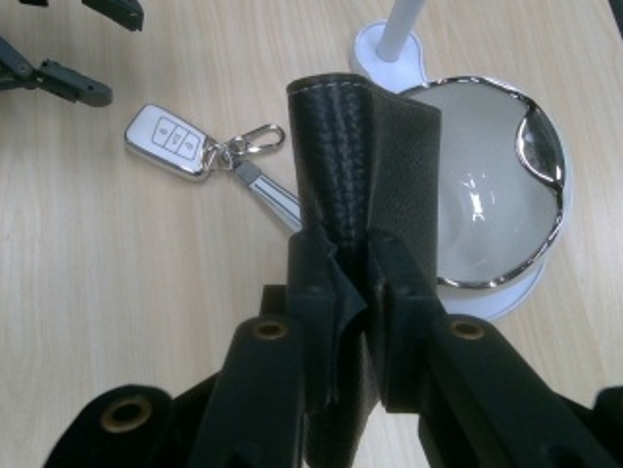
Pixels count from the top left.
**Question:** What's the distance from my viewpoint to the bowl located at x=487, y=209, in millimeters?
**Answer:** 261mm

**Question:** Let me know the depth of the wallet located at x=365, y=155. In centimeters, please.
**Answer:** 10cm

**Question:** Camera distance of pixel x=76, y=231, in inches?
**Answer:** 12in

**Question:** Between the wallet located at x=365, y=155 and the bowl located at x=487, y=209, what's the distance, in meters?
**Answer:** 0.19m

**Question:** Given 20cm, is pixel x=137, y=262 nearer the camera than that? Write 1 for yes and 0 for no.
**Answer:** 0

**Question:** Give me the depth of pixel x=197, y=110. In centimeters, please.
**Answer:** 33cm

